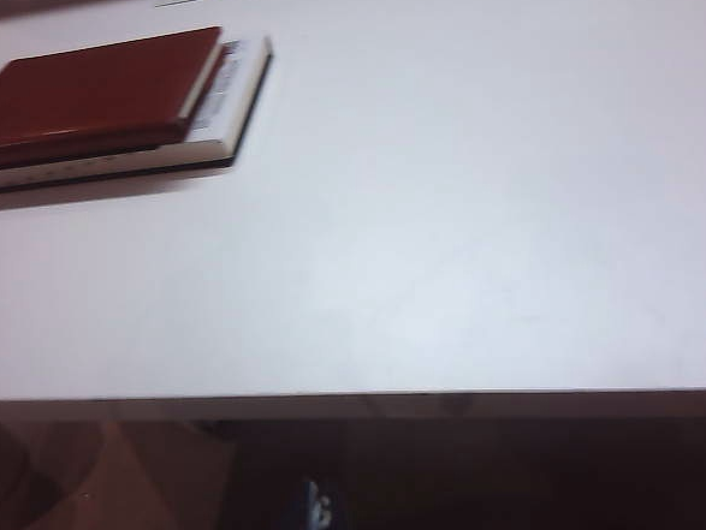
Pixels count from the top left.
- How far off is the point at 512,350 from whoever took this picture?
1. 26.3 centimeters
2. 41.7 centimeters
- 1. 26.3 centimeters
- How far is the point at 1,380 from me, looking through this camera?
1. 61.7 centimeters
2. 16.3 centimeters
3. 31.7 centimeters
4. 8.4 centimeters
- 3. 31.7 centimeters
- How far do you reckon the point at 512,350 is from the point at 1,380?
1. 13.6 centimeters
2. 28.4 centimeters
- 2. 28.4 centimeters
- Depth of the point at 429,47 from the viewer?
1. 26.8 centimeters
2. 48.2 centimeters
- 2. 48.2 centimeters
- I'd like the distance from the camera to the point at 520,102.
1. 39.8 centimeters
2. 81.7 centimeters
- 1. 39.8 centimeters
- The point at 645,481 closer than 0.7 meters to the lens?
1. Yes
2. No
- 2. No
